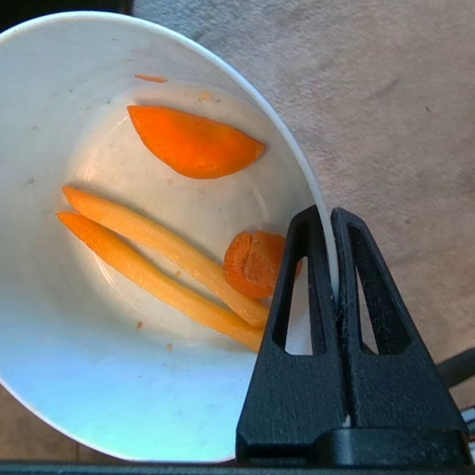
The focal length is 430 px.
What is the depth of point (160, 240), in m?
0.15
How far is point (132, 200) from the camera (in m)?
0.16
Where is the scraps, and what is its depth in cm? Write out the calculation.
Pixel: (190, 145)
Edge pixels: (135, 128), (251, 164)
Apparent span = sqrt((251 - 135)^2 + (164 - 128)^2) = 121 px
True span: about 4.0 cm
Depth = focal length * true span / apparent span = 430 * 4.0 / 121 = 14.2 cm
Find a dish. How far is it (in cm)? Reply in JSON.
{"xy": [30, 195], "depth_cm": 14.4}
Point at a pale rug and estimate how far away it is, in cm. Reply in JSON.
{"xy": [411, 115], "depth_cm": 71.9}
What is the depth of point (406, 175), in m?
0.74
